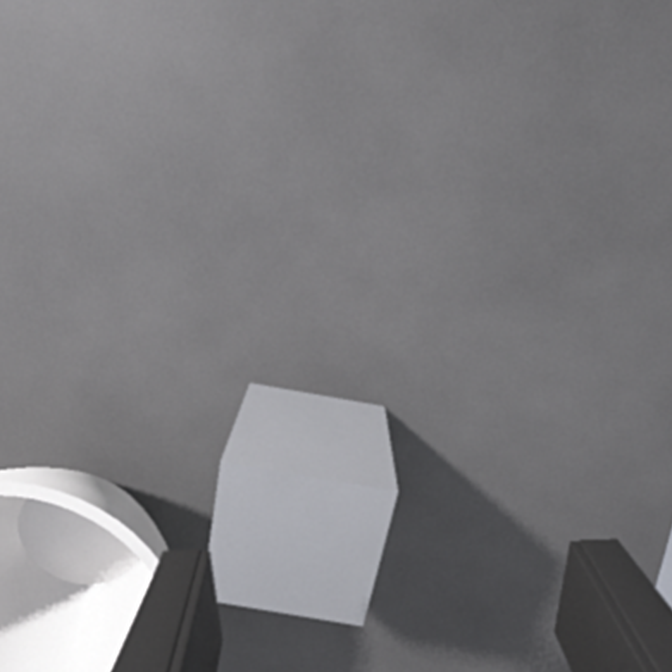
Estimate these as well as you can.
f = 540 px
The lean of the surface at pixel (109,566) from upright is 90 degrees.
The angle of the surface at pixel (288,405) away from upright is 0 degrees.
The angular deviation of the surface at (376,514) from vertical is 90 degrees.
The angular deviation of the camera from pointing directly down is 20 degrees.
